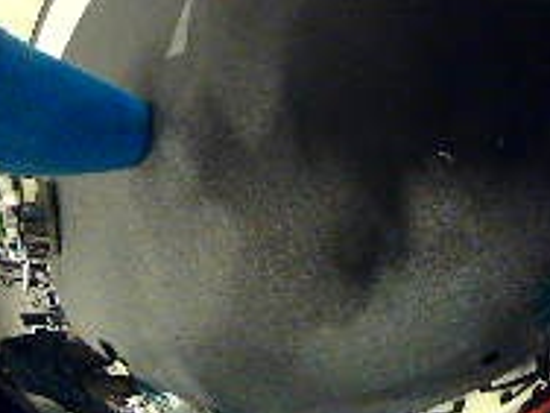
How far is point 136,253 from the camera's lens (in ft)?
0.548

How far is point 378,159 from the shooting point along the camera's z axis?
77 mm

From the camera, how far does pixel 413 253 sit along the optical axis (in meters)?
0.079

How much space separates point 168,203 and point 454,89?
158 mm

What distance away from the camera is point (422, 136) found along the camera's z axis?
2.68 inches

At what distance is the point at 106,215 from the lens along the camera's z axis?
19.3 centimetres

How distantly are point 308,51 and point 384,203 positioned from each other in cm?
7.2

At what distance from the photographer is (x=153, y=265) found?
0.155m

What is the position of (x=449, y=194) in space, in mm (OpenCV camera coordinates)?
(61, 2, 69)

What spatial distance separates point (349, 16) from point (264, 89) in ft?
0.176

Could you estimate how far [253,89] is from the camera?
0.099 m

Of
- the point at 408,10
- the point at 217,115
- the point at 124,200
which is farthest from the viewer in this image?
the point at 124,200

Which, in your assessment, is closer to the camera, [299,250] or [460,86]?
[460,86]

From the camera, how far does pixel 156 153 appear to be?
0.138 metres

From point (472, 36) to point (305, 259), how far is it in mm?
114

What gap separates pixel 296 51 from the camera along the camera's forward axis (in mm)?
84

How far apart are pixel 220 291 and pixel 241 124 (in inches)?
3.55

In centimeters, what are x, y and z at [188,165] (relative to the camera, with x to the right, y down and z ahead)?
(-5.0, -2.1, 12.5)

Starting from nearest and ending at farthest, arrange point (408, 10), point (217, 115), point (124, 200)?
point (408, 10), point (217, 115), point (124, 200)

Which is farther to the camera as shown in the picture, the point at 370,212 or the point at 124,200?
the point at 124,200

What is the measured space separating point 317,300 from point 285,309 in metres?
0.017

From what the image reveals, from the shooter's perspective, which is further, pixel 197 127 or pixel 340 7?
pixel 197 127

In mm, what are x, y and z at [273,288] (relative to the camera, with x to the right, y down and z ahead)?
(-1, 39, 109)
